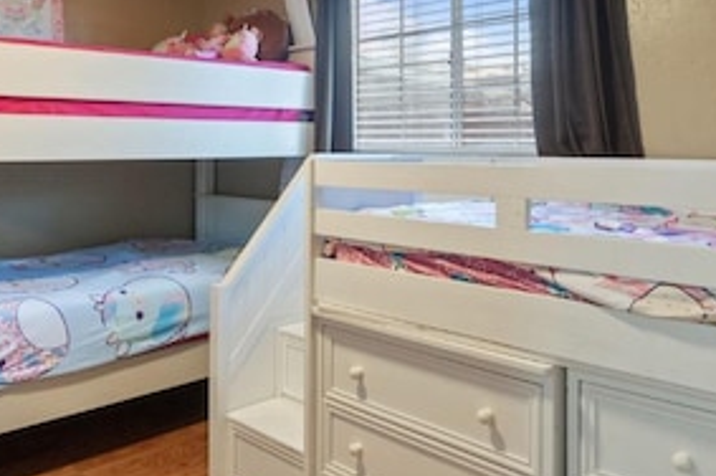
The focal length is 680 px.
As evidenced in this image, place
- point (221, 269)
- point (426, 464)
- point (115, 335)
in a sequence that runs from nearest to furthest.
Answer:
point (426, 464) → point (115, 335) → point (221, 269)

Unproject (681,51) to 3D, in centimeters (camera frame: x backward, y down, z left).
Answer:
(-243, -65, -108)

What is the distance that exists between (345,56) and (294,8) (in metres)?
0.44

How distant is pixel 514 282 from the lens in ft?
5.58

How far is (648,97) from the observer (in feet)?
8.27

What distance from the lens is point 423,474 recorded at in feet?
6.17

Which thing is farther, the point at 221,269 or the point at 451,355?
the point at 221,269

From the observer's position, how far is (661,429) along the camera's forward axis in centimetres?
154

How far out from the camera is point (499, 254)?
169 centimetres

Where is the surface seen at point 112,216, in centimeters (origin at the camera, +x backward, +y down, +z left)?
(-371, -13, 140)

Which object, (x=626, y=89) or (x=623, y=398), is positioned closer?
(x=623, y=398)

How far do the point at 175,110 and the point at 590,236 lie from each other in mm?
1752

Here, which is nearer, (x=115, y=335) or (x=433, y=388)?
(x=433, y=388)

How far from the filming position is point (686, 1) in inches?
94.2

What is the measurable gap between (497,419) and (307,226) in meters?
0.73

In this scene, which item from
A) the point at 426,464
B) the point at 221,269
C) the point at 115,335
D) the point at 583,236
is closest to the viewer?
the point at 583,236

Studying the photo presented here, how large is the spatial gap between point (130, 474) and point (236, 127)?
1460mm

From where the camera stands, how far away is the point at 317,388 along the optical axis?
2.11 meters

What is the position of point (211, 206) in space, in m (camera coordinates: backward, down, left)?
(-3.98, -0.20, 0.89)

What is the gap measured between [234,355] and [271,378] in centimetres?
21

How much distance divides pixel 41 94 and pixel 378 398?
1.49 metres

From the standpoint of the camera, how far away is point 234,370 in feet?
8.22

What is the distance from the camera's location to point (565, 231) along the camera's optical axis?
1.71 m
